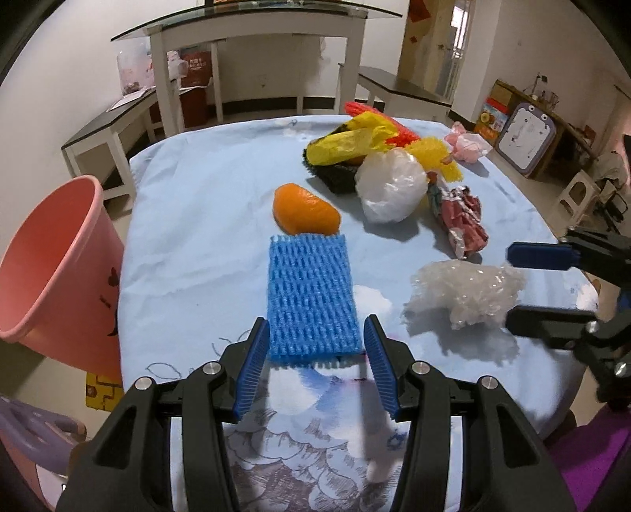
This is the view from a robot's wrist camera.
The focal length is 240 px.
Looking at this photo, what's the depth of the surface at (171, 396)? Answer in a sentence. That's 6.2 cm.
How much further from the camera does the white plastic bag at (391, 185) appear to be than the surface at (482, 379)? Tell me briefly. Around 11.5 cm deeper.
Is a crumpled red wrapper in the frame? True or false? true
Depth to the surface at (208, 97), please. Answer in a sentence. I'd estimate 134.8 cm.
